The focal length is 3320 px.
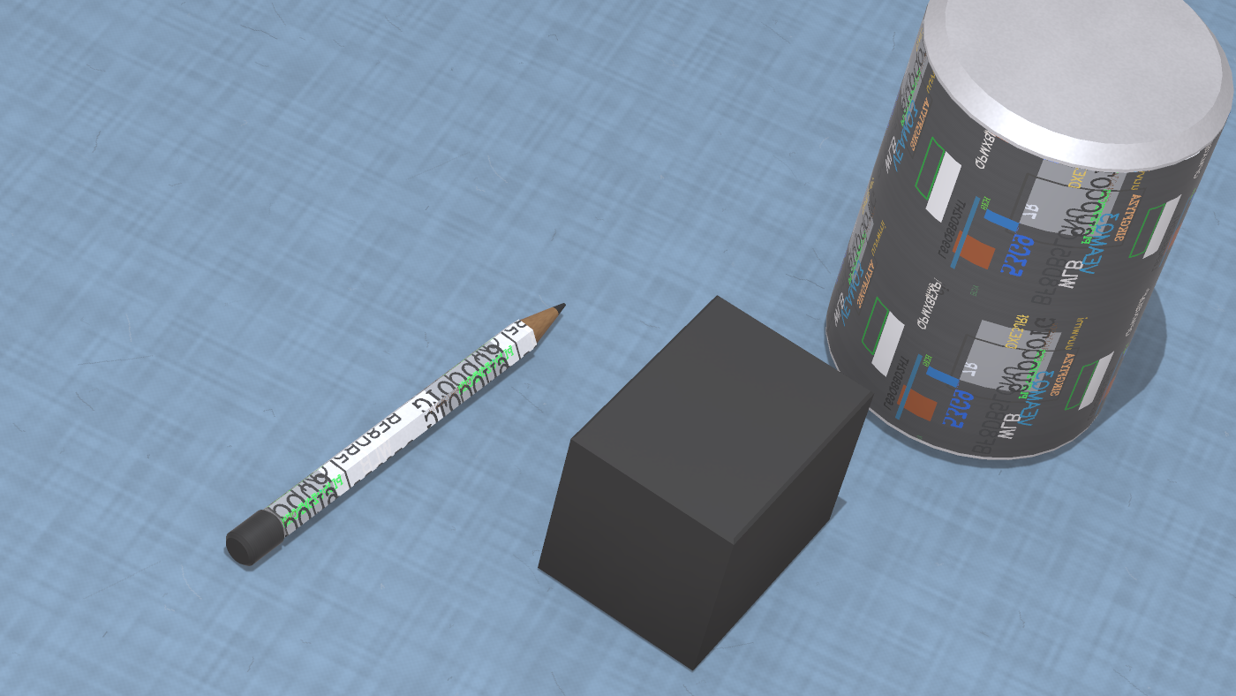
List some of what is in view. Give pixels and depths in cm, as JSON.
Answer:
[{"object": "pencil", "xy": [386, 439], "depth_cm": 78.2}, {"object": "can", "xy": [1023, 215], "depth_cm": 75.7}]

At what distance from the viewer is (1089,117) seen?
29.46 inches

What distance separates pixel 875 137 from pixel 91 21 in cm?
21.1

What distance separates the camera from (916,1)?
93.6 centimetres

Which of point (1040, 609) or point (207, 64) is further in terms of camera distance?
point (207, 64)

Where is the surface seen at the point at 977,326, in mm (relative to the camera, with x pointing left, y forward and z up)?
(-85, 785, 5)

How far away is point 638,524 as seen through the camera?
2.438 ft

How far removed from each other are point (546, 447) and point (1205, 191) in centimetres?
21.6

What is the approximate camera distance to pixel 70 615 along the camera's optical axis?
74.2 centimetres

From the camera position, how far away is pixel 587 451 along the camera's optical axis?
73.9 centimetres

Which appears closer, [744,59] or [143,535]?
[143,535]

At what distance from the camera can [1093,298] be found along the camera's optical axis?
77.8 centimetres

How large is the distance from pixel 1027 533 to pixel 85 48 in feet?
0.900

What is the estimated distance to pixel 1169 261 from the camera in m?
0.883

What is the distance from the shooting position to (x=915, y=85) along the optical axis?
76.8cm

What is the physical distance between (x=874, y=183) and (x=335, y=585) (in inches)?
6.39

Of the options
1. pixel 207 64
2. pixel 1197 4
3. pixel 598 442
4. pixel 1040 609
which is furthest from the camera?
pixel 1197 4

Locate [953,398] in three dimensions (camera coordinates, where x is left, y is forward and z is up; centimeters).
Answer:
(-8.1, 80.4, -1.2)
